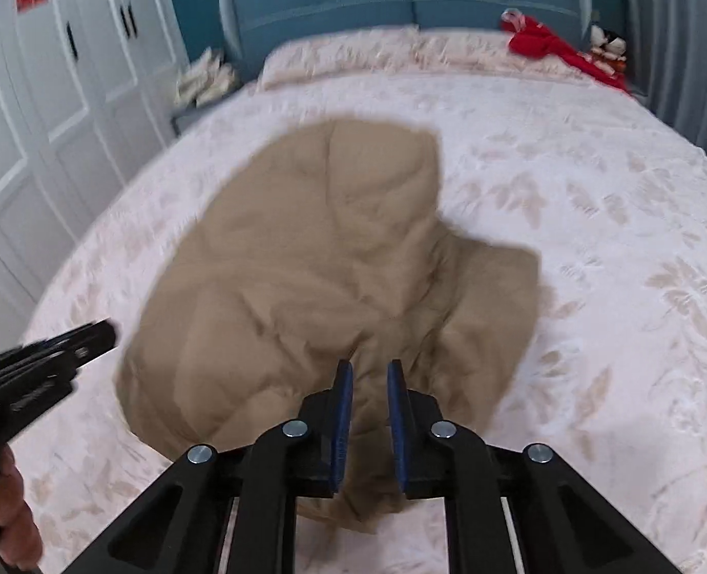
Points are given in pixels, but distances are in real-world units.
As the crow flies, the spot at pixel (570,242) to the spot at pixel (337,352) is 31.0 centimeters.
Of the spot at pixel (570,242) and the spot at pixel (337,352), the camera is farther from the spot at pixel (570,242).
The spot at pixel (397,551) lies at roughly 15.3 centimeters from the camera.
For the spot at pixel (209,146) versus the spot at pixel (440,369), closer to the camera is the spot at pixel (440,369).
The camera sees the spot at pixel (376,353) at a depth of 15.5 centimeters.
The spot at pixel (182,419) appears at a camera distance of 13.0 centimeters.
